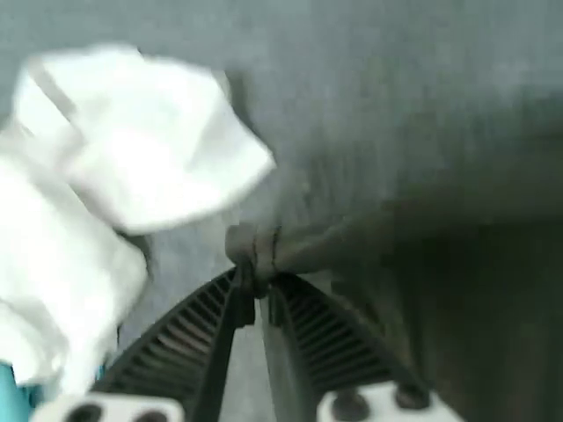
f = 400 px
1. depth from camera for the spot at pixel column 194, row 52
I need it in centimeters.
~25.6 cm
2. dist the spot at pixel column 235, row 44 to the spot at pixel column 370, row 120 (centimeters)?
~9.9 cm
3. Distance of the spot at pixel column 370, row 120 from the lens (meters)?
~0.239 m
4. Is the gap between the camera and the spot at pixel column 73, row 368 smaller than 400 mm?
yes
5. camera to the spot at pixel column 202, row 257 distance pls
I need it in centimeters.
~23.8 cm
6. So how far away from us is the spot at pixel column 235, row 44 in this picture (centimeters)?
~25.4 cm
